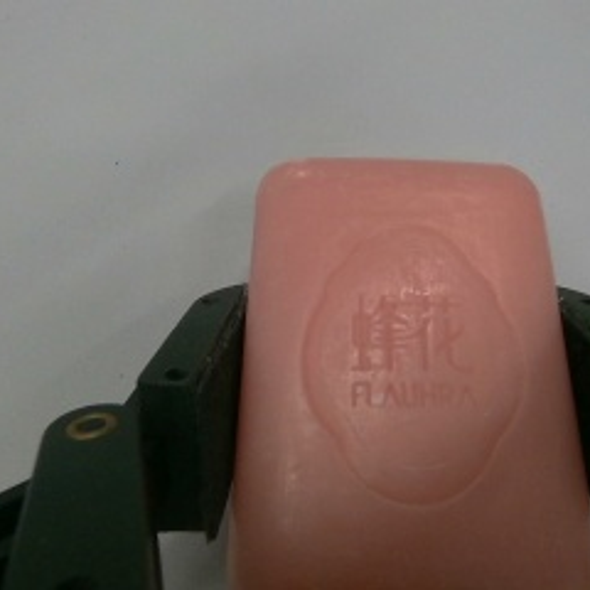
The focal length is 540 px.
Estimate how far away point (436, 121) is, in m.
0.13
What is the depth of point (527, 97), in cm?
13.8
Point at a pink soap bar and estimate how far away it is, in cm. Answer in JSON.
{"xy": [411, 483], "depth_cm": 7.3}
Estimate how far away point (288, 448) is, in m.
0.07
